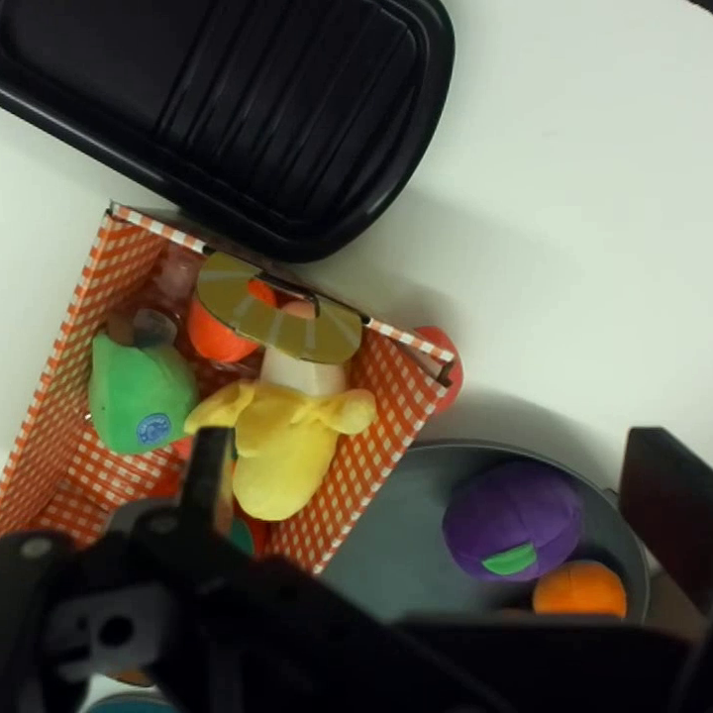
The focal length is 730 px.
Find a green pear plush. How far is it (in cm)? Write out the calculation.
Pixel: (142, 389)
Edges: (88, 390), (196, 400)
Apparent span = sqrt((196 - 88)^2 + (400 - 390)^2) = 108 px
True span: about 5.8 cm
Distance from the camera = focal length * true span / apparent span = 730 * 5.8 / 108 = 39.2 cm
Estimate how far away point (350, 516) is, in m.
0.383
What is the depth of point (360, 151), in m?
0.398
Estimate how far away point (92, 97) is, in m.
0.402
